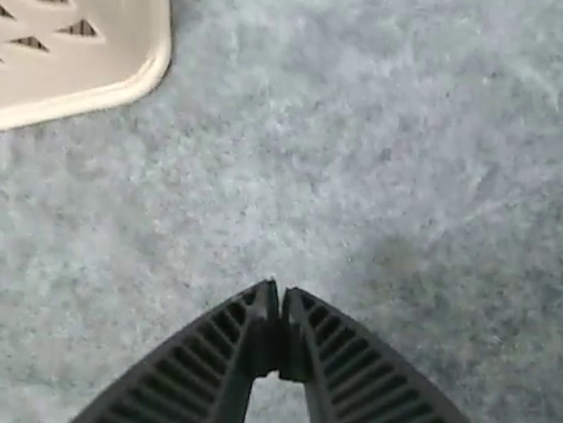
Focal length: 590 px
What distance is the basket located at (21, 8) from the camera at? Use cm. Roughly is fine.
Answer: 16 centimetres
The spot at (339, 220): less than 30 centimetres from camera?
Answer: Yes
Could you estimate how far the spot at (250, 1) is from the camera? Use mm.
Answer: 209 millimetres
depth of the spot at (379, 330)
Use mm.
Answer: 161 millimetres
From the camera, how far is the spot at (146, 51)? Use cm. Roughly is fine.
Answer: 20 centimetres
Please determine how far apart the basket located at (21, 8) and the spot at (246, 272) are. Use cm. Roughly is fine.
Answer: 9 centimetres
